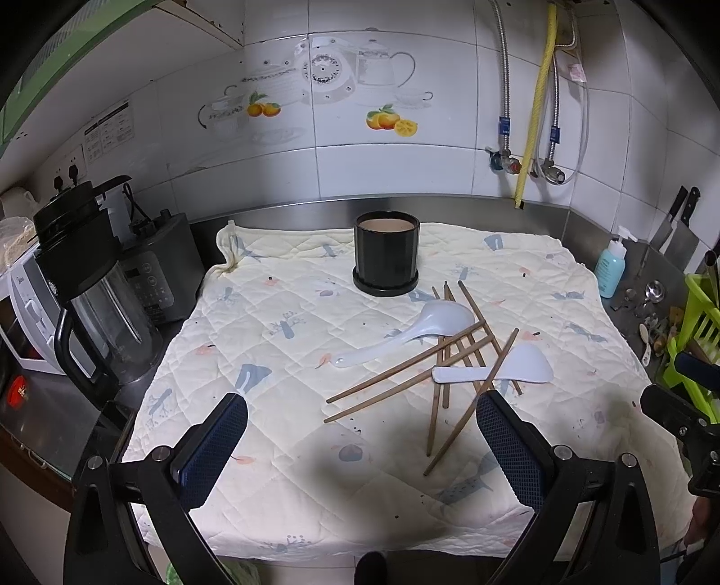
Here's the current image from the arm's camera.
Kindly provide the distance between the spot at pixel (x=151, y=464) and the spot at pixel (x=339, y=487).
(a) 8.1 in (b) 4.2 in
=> (a) 8.1 in
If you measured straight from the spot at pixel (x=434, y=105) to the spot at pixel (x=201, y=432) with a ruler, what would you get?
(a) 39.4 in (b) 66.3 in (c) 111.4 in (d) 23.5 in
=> (d) 23.5 in
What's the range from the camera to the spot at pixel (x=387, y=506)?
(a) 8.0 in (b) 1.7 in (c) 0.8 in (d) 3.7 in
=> (a) 8.0 in
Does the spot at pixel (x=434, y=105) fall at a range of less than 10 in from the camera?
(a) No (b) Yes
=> (a) No
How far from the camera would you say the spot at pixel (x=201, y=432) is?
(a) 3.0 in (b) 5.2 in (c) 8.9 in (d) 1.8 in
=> (a) 3.0 in
